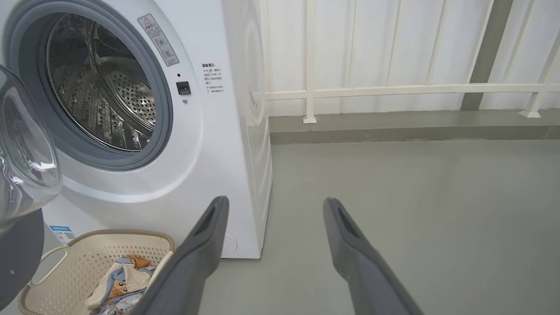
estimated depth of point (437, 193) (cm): 82
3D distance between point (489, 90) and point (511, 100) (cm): 19
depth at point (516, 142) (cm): 109
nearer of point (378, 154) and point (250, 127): point (250, 127)
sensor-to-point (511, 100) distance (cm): 123
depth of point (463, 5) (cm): 104
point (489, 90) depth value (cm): 116
